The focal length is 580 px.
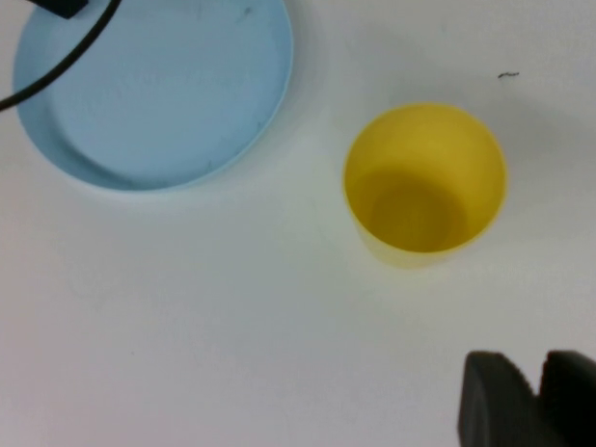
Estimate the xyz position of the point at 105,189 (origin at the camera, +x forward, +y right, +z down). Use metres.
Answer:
(0.389, -0.129, -0.023)

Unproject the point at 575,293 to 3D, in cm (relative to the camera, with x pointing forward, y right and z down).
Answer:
(35.5, 16.6, 4.2)

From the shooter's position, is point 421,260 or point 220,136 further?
point 220,136

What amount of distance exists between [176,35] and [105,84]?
0.204 feet

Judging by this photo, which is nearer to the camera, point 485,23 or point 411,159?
point 411,159

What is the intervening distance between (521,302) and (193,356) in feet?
0.67

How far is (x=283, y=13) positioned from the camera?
0.40 m

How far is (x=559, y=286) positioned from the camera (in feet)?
1.17

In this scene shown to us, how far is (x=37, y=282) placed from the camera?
1.270 feet

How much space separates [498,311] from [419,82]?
16.0 cm

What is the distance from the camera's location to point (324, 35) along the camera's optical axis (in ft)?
1.36

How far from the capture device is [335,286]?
36.9 cm

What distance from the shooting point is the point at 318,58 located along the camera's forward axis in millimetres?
408

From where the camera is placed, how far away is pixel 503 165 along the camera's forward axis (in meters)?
0.29

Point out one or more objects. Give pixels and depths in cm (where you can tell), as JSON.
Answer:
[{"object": "yellow cup", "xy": [424, 181], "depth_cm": 36.1}, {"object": "light blue plate", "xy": [152, 85], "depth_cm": 41.3}, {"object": "white table", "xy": [181, 320], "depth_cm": 37.2}, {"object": "black cable", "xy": [57, 70]}]

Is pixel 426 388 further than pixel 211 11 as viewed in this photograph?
No

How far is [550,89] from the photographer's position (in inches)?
15.32

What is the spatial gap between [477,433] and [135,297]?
0.31 meters
